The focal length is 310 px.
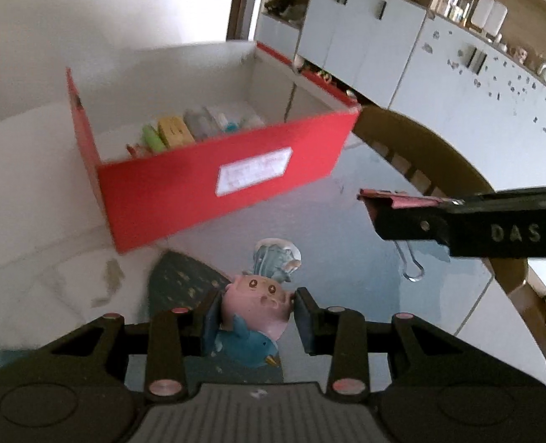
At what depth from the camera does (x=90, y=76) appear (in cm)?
30.1

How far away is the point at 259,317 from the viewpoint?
133 mm

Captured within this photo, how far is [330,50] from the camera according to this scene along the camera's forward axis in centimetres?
217.0

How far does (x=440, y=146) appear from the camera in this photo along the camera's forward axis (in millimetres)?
509

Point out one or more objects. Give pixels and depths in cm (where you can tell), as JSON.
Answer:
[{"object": "pink cartoon figurine", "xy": [259, 304], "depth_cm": 13.4}, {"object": "dark patterned mat", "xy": [182, 281], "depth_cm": 26.5}, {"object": "glass table", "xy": [345, 260]}, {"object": "open red box", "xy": [228, 177], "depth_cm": 27.7}]

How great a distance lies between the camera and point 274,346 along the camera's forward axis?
136mm

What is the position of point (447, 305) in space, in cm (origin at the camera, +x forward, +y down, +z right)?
(30.8, 9.5, 20.0)

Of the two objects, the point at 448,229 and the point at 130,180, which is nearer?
the point at 448,229

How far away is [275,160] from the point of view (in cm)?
30.3

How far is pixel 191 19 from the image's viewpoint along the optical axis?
102.2 cm

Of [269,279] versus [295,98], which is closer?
[269,279]

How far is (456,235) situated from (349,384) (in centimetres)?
8.4

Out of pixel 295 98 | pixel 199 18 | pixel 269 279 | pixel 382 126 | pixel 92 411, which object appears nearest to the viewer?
pixel 92 411

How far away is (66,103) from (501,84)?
1.945m

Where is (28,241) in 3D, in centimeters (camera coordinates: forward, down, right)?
(24.5, 2.1, -24.7)

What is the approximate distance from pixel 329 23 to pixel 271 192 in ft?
7.589

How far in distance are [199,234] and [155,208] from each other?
0.064 metres

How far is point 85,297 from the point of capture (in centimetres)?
23.0
